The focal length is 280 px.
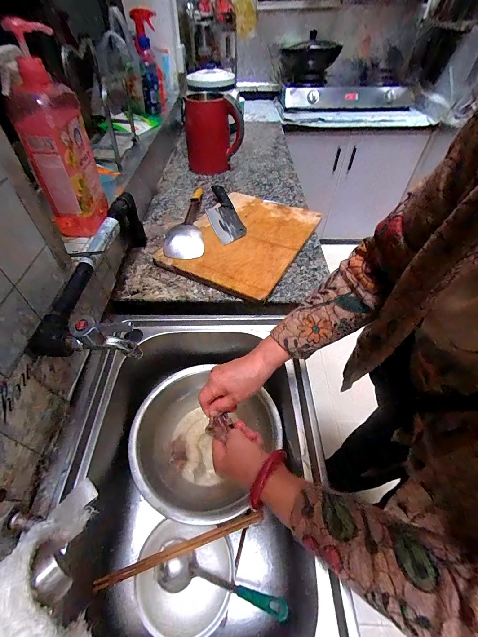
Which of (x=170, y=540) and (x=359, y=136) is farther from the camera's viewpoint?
(x=359, y=136)

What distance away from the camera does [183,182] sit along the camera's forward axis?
947 mm

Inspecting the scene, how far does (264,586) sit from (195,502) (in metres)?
0.16

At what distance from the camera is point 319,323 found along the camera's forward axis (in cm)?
37.7

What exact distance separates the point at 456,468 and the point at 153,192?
92.4 centimetres

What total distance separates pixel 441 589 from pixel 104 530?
46.8 centimetres

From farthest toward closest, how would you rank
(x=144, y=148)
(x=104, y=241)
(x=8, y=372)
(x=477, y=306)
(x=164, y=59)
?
(x=164, y=59), (x=144, y=148), (x=104, y=241), (x=8, y=372), (x=477, y=306)

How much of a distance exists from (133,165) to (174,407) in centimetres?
66.2

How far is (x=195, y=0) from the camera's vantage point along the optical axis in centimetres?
127.6

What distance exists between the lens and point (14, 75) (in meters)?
0.42

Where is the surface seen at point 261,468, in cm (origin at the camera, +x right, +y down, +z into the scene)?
(2.6, 17.8, 32.6)

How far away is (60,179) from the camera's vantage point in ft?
1.41

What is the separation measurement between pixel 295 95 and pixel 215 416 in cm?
170.8

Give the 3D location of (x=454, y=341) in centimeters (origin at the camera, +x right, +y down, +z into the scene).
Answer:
(15.8, 1.7, 20.8)

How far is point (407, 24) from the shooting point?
1505 millimetres

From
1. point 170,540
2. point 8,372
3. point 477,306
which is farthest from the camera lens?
point 170,540

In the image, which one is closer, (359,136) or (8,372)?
(8,372)

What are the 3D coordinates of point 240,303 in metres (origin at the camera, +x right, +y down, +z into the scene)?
(0.002, -0.033, 0.585)

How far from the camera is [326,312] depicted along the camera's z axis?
1.237ft

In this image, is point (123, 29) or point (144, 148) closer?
point (144, 148)

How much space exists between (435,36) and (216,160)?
132.3cm

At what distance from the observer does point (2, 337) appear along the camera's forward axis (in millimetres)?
313

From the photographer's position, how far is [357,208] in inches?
65.86
